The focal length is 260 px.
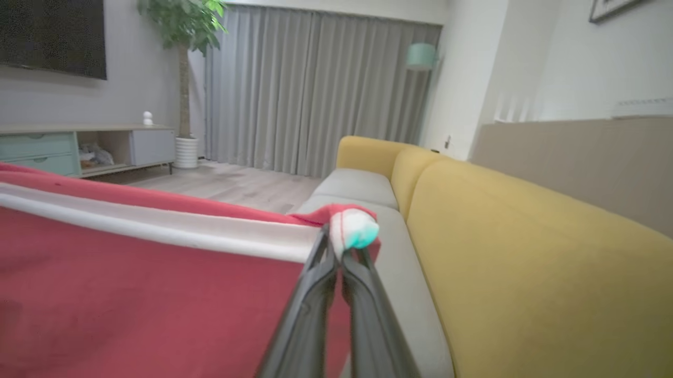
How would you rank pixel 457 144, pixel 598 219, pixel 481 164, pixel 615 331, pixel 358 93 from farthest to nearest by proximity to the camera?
pixel 358 93
pixel 457 144
pixel 481 164
pixel 598 219
pixel 615 331

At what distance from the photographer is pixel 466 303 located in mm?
579

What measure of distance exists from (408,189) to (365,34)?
255.8 centimetres

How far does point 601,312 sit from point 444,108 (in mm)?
2311

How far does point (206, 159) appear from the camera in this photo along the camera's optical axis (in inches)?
149.68

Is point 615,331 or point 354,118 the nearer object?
point 615,331

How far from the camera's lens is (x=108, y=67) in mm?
2216

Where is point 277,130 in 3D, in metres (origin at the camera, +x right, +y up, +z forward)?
(-0.833, 1.116, 3.611)

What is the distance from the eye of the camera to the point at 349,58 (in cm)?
322.4

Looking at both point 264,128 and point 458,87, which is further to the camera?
point 264,128

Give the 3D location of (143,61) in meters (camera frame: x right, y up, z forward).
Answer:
(-1.960, 1.519, 2.543)

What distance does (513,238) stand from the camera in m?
0.49

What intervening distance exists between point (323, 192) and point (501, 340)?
126.4cm

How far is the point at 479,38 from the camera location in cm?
169.8

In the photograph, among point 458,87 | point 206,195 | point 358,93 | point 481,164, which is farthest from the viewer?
point 358,93

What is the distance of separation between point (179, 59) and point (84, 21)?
3.807 feet

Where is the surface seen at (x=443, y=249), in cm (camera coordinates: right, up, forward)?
(32.5, -11.9, 79.4)

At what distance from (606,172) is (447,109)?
5.795 ft

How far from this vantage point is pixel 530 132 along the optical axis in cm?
100.3

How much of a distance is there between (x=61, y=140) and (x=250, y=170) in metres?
1.98

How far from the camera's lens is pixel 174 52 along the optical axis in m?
2.90

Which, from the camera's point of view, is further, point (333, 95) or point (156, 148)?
point (333, 95)

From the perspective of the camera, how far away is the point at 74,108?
6.631ft
